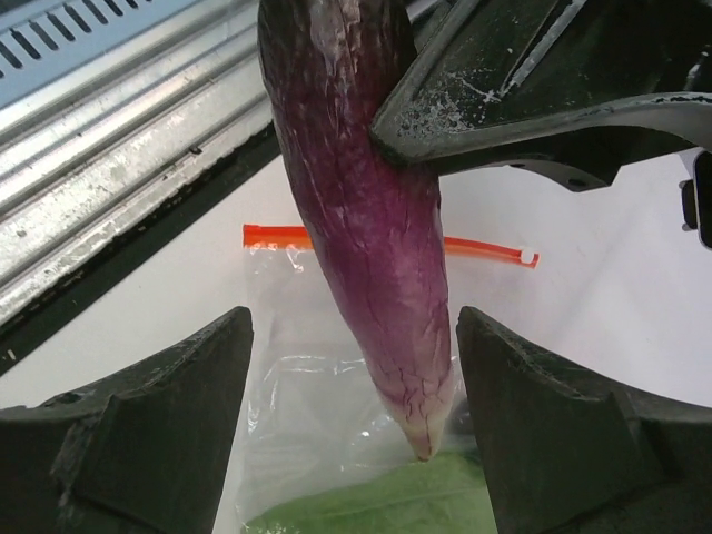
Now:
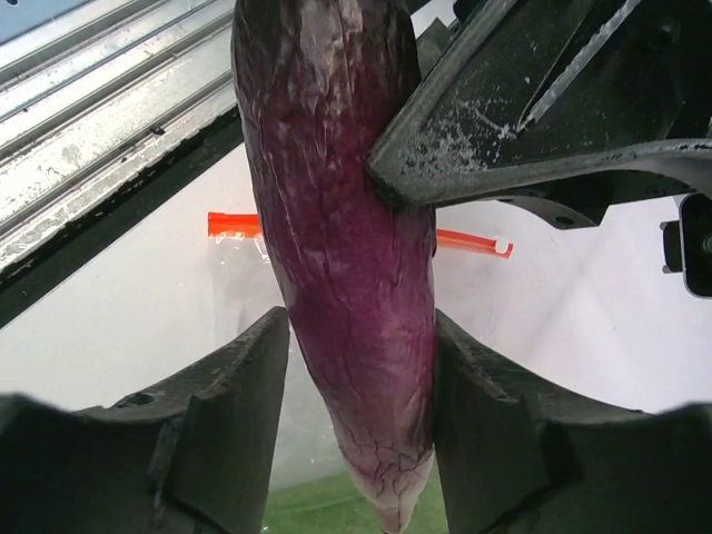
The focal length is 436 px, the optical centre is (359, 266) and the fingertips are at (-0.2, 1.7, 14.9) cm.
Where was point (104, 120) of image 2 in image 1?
[147, 142]
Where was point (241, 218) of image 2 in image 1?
[274, 230]
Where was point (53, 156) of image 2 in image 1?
[103, 175]
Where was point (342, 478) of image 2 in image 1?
[372, 485]
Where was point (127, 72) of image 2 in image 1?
[169, 98]
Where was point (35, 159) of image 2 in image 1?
[86, 179]
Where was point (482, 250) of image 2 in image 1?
[508, 260]
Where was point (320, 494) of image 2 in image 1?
[350, 501]
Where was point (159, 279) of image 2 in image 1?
[197, 289]
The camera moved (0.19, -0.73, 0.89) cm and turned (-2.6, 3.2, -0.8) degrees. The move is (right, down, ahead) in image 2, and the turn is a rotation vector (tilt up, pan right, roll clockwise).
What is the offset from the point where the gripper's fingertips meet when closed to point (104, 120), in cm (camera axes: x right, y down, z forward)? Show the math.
Same point in image 1: (147, 142)
Lens distortion: small, but the point shifts too little to triangulate reliably
Depth by eye ≈ 25.2 cm
Right of the camera ≈ -15.0 cm
Down from the camera ≈ -8.6 cm
Offset = (right, down, depth) - fingertips = (-15.0, -8.6, 25.2) - (-0.2, 1.7, 14.9) = (-14.8, -10.3, 10.3) cm
Is that point where the fingertips would close? no
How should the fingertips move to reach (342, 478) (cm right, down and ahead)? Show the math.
Same point in image 1: (372, 485)
Lens distortion: small
Without the rotation = (372, 485) rotated by (2.6, -3.2, 0.8) degrees = (345, 461)
Shift in y = 461 - 478 = -17 px
Pixels from centre = 461 - 266 = 195 px
Depth = (focal length · move down - pixels from centre · move ahead) / shift = (436 · (-0.73) - 195 · 0.89) / (-17) = (-318.28 - 173.55) / (-17) = -491.83 / (-17) = 28.9 cm
Right of the camera ≈ -1.2 cm
Down from the camera ≈ 14.2 cm
Offset = (right, down, depth) - fingertips = (-1.2, 14.2, 28.9) - (-0.2, 1.7, 14.9) = (-1.0, 12.5, 14.0) cm
Is that point where the fingertips would close? no
